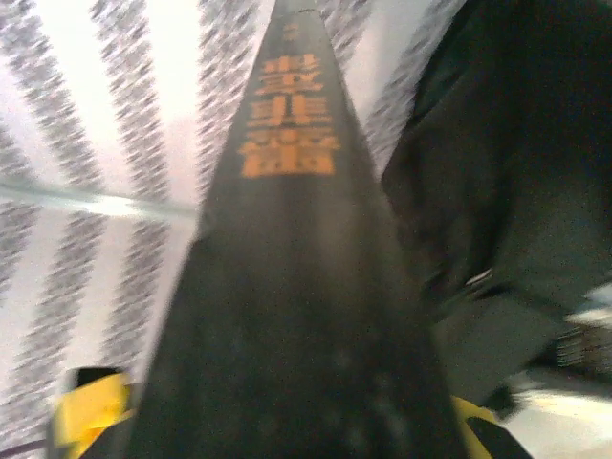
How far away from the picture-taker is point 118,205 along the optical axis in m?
0.845

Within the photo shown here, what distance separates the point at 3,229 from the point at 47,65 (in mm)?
409

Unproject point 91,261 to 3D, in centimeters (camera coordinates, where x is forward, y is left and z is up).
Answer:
(78.3, 45.0, -5.9)

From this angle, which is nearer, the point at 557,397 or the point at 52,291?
the point at 557,397

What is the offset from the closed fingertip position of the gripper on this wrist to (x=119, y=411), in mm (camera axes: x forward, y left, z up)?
(112, 104, -63)

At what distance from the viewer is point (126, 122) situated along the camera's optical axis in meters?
0.638

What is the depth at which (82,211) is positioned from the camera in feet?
2.693

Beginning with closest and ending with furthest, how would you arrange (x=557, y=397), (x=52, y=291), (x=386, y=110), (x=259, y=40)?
1. (x=557, y=397)
2. (x=259, y=40)
3. (x=386, y=110)
4. (x=52, y=291)

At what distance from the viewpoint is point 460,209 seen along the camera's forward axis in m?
0.281

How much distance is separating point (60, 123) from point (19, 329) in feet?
1.281

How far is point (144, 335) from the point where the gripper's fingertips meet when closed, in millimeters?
752

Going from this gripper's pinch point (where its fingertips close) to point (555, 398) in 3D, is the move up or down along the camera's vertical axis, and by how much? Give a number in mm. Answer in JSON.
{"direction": "down", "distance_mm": 101}

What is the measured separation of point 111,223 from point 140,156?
200 mm

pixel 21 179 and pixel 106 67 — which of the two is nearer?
pixel 106 67

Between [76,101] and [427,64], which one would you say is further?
[76,101]

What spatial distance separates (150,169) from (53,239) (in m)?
0.261

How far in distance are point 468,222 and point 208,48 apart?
42.0 cm

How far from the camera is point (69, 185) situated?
81.5 centimetres

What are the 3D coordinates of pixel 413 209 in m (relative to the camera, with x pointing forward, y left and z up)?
(0.327, -0.093, 0.021)

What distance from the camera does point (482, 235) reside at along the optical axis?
0.265 m

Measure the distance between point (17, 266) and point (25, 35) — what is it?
1.495ft

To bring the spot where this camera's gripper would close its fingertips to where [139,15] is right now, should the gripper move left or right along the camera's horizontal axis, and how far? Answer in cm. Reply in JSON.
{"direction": "left", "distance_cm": 21.2}

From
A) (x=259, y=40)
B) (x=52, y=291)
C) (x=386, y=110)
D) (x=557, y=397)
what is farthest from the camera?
(x=52, y=291)

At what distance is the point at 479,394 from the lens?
13.54 inches

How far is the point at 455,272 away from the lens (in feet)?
0.884

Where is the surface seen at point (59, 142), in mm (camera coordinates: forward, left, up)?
(689, 456, 170)

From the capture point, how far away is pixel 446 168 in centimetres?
30.4
